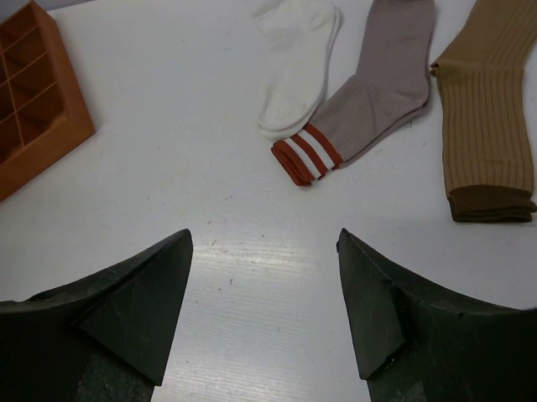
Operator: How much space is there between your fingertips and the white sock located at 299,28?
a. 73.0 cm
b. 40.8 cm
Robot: b. 40.8 cm
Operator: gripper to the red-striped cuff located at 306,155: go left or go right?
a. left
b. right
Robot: b. right
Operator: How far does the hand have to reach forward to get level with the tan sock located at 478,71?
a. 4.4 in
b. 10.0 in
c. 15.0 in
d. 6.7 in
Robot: b. 10.0 in
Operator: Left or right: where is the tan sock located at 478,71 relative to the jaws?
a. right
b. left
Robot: a. right
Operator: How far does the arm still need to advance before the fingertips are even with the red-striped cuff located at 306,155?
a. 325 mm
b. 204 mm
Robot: b. 204 mm
